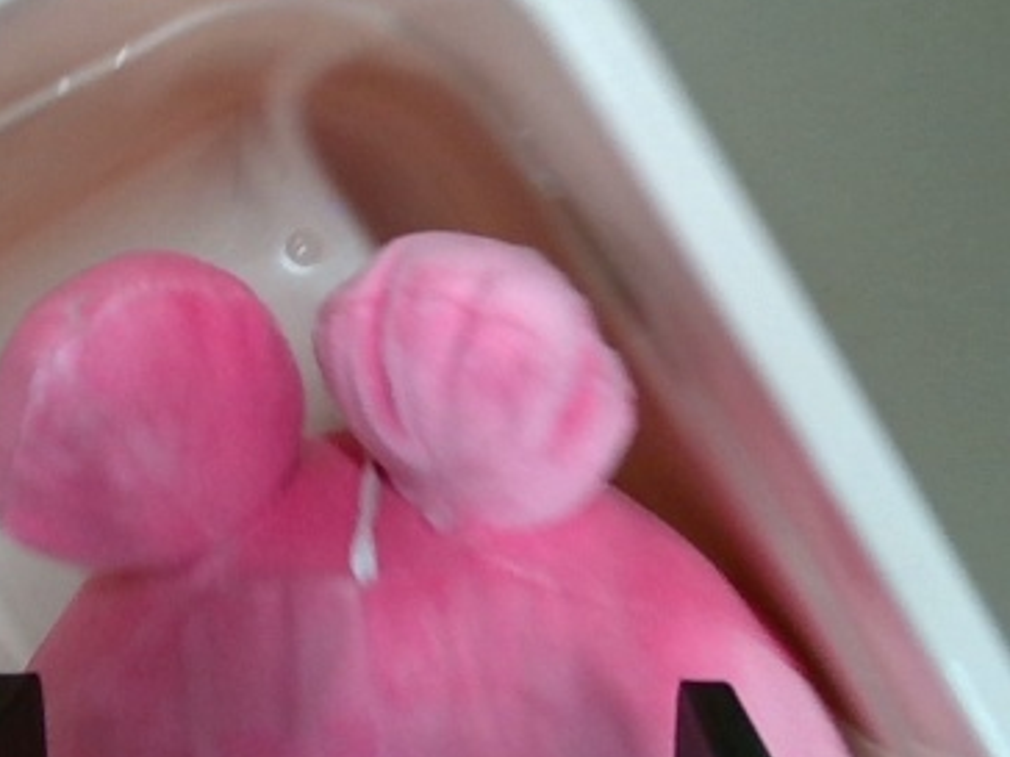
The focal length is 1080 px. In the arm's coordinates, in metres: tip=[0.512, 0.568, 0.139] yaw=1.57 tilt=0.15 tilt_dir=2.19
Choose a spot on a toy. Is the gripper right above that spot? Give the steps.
Toy: at (364, 672)
Spot straight below the gripper: (364, 666)
Gap right in the picture ≈ 0.000 m
Gap up in the picture ≈ -0.001 m
Picture right, in the arm's axes = (cos(yaw), sin(yaw)) = (cos(1.57), sin(1.57)) = (0.001, 1.000)
Picture up, in the arm's axes = (-sin(yaw), cos(yaw)) = (-1.000, 0.001)
Move = gap right × picture right + gap up × picture up = 0.000 × (0.001, 1.000) + (-0.001) × (-1.000, 0.001) = (0.001, 0.000) m
New position = tip + move = (0.512, 0.568) + (0.001, 0.000) = (0.513, 0.568) m
Length of the move = √(0.001² + 0.000²) = 0.001 m
Lined up (within 0.02 m)? 0.001 < 0.02, so yes
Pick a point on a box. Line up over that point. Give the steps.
Box: at (264, 37)
Spot straight below the gripper: (364, 666)
Gap right in the picture ≈ -0.016 m
Gap up in the picture ≈ 0.121 m
Picture right, in the arm's axes = (cos(yaw), sin(yaw)) = (cos(1.57), sin(1.57)) = (0.001, 1.000)
Picture up, in the arm's axes = (-sin(yaw), cos(yaw)) = (-1.000, 0.001)
Move = gap right × picture right + gap up × picture up = -0.016 × (0.001, 1.000) + 0.121 × (-1.000, 0.001) = (-0.121, -0.016) m
New position = tip + move = (0.512, 0.568) + (-0.121, -0.016) = (0.391, 0.552) m
Length of the move = √((-0.121)² + (-0.016)²) = 0.122 m
Lined up before the move (within 0.02 m)? 0.122 ≥ 0.02, so no
